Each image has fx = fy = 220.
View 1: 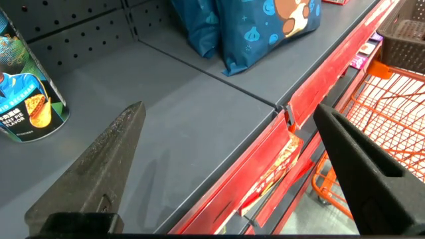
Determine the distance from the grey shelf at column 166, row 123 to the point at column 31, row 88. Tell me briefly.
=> I get 13.0 centimeters.
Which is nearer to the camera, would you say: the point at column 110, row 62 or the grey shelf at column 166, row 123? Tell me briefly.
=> Looks like the grey shelf at column 166, row 123.
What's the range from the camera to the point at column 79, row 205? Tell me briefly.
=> That's 6.6 centimeters.
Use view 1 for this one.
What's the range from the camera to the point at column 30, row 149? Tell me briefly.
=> 20.8 centimeters or so.
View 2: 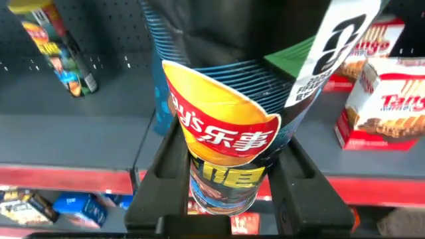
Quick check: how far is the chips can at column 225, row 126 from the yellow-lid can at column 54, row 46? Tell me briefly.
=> 48.3 centimeters
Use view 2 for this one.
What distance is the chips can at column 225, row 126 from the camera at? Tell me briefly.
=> About 6.5 centimeters.
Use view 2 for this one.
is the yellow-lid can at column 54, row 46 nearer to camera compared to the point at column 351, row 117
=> No.
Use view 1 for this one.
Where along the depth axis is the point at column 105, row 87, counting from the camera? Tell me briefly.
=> I'd say 26.5 centimeters.
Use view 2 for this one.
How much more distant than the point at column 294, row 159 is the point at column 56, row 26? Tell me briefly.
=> Roughly 30.2 centimeters farther from the camera.
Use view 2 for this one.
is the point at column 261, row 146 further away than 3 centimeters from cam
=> Yes.
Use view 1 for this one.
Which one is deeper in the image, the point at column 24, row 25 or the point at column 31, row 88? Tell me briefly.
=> The farther one is the point at column 24, row 25.
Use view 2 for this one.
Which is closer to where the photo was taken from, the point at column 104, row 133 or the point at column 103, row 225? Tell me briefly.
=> The point at column 104, row 133 is nearer the lens.
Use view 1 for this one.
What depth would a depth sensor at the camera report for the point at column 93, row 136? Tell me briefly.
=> It's roughly 21.7 centimeters from the lens.
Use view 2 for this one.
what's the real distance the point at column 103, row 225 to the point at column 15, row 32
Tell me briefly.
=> Roughly 58.5 centimeters in a straight line.
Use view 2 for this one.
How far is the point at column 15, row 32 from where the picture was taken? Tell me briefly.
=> 48.2 centimeters.
